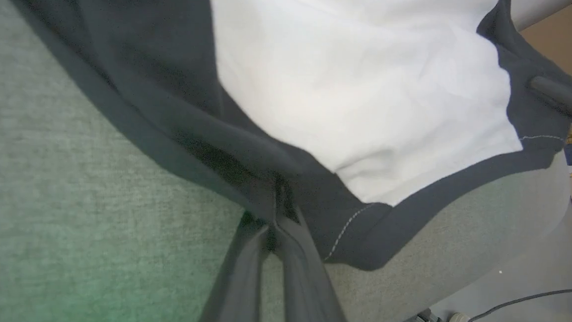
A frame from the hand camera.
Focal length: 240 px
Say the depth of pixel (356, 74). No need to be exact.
13 cm
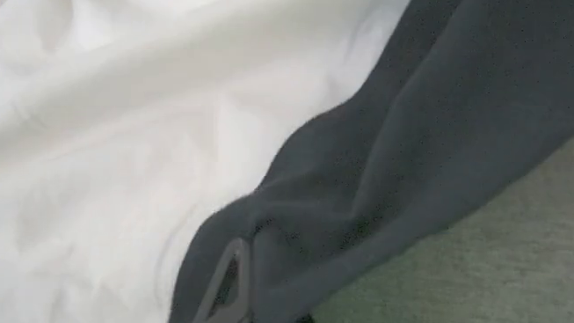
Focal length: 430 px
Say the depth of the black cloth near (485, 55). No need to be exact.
13 cm
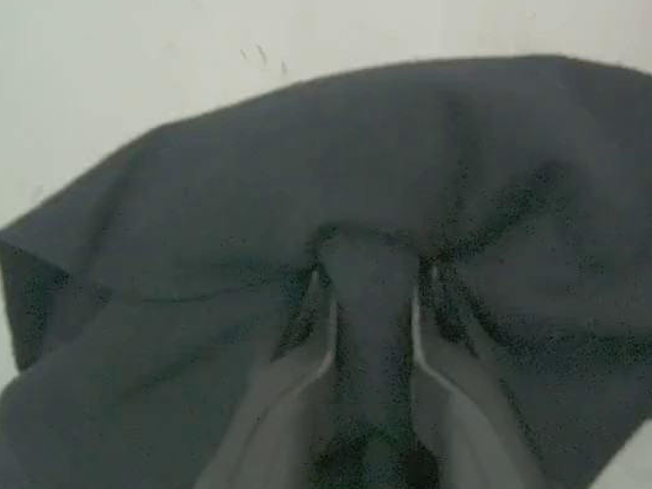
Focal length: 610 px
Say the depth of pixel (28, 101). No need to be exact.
38 cm
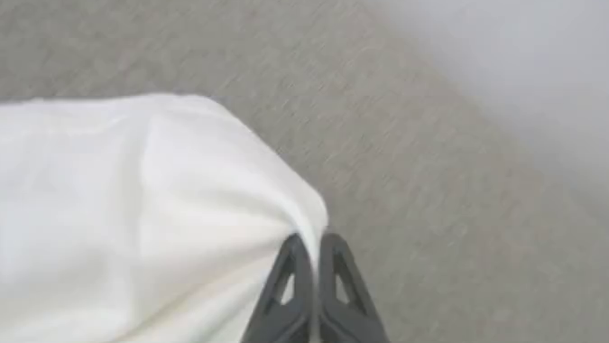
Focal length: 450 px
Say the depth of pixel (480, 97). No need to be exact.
37 cm
